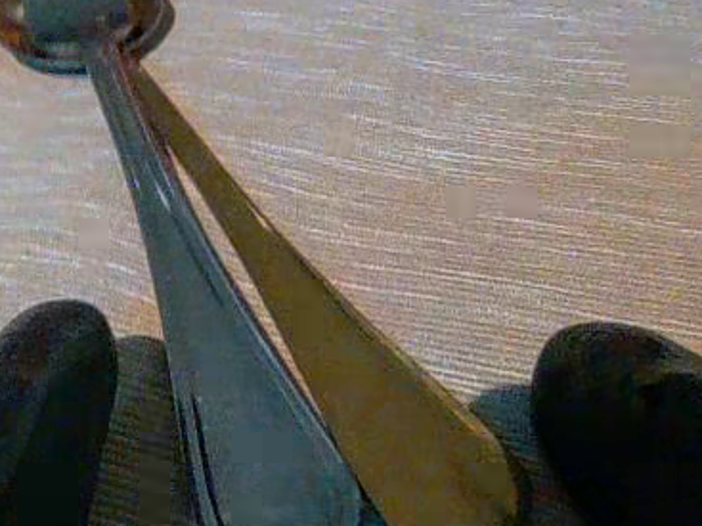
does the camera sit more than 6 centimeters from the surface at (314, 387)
Yes

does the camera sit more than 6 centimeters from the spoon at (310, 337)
Yes

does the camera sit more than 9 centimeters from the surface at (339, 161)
Yes

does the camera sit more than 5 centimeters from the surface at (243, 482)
Yes

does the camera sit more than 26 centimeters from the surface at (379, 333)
No

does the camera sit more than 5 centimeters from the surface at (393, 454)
Yes

